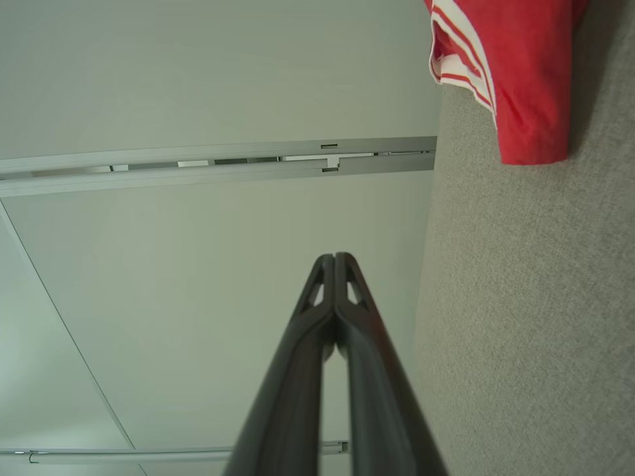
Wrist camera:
How far is it from the surface at (378, 149) over to the fabric seen at (596, 298)?
(A) 300 mm (B) 562 mm
=> B
The fabric seen at (596, 298) or the surface at (8, 310): which one is nearer the camera?
(A) the fabric seen at (596, 298) (B) the surface at (8, 310)
=> A
Find the depth of the surface at (572, 333).
(A) 67 mm (B) 159 mm (C) 103 mm
=> B
